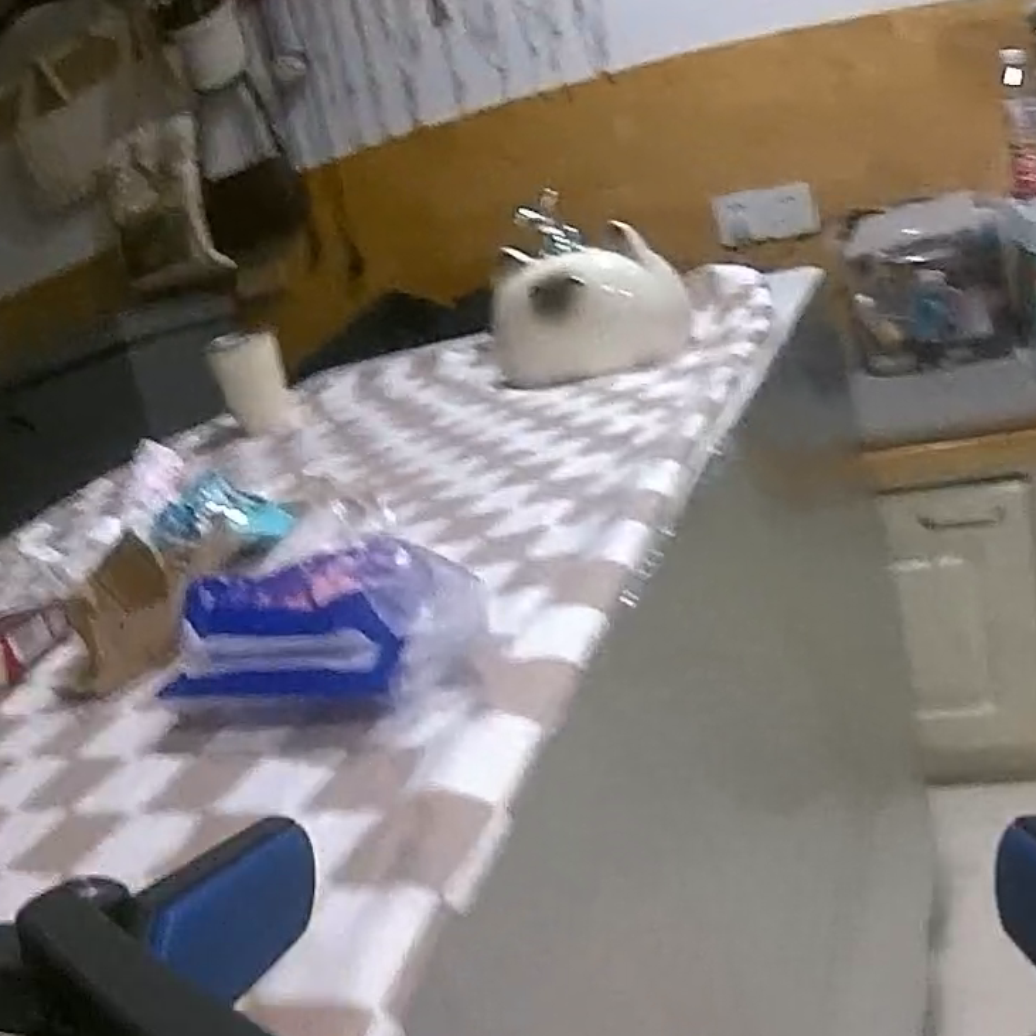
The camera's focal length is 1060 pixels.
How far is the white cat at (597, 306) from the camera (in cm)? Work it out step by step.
Actual span ≈ 17.0 cm
Opposite edges: (492, 334), (685, 284)
Span in pixels = √((685 - 492)² + (334 - 284)²) = 199 px
Distance = focal length × actual span / span in pixels = 1060 × 17.0 / 199 = 90.6 cm
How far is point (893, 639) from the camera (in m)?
1.153
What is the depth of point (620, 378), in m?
0.818
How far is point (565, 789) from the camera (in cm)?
32.8
